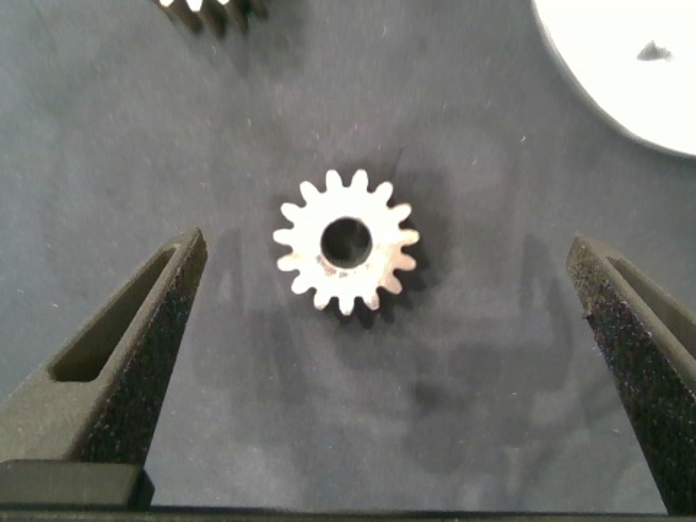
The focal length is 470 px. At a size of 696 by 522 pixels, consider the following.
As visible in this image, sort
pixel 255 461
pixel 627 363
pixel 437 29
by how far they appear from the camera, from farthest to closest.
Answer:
pixel 255 461
pixel 437 29
pixel 627 363

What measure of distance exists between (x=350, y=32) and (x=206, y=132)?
0.057 m

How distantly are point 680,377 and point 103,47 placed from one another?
0.178 meters

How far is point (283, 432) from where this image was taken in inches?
6.74

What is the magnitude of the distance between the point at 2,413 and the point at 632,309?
0.371 ft

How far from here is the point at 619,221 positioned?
0.163 m

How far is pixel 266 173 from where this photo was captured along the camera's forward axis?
0.157 m

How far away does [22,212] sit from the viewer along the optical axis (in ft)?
0.517

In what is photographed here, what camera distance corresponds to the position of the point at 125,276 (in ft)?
0.530

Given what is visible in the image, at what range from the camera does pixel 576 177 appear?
0.160 m

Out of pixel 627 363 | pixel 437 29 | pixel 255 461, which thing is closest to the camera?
pixel 627 363

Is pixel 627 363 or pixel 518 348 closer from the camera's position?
pixel 627 363

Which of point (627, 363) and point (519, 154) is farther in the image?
point (519, 154)

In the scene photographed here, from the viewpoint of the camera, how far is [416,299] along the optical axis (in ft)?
0.542

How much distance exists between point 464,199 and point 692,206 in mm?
80

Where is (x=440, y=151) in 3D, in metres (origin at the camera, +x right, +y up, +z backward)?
(0.031, 0.037, -0.158)

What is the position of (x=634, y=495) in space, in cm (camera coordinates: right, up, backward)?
(10.9, -8.9, -17.8)

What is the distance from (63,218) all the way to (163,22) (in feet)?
0.239

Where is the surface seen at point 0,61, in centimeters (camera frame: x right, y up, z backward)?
(-11.3, 6.5, -15.1)

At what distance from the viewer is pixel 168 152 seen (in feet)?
0.512

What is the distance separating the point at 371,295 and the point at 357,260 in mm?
24

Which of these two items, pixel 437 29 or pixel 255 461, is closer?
pixel 437 29

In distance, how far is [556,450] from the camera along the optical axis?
174 mm
